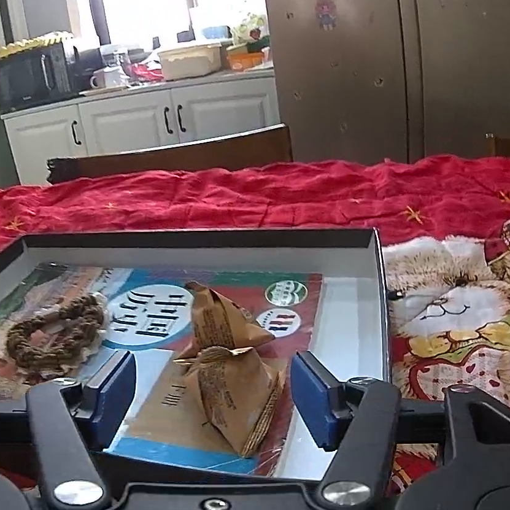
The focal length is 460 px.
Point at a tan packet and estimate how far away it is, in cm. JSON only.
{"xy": [232, 384], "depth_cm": 20.0}
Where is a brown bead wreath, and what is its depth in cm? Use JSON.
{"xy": [82, 315], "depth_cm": 30.4}
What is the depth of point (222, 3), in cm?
192.2
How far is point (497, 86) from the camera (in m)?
1.103
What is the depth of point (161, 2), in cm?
202.8
